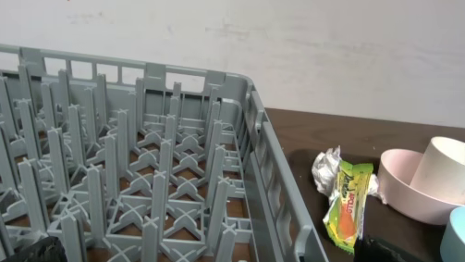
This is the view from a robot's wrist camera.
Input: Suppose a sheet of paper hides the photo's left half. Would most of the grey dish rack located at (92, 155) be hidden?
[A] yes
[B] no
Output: A
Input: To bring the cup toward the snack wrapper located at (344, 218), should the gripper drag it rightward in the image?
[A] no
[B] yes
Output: A
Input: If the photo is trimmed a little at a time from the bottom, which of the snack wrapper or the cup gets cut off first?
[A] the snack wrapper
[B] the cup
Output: A
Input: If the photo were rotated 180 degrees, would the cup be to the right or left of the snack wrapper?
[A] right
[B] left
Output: B
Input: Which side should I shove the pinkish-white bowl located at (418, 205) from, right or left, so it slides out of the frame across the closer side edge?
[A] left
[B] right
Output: A
